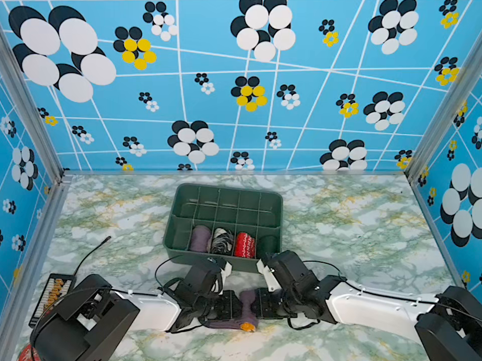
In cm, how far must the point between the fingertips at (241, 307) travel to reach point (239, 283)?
7.5
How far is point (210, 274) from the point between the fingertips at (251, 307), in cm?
20.7
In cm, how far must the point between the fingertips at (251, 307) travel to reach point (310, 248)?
26.0
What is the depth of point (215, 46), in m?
0.947
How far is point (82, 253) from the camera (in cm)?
103.3
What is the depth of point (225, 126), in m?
1.131
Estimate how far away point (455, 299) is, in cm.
48.6
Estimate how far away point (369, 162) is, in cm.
123.2
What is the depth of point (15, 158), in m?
1.045
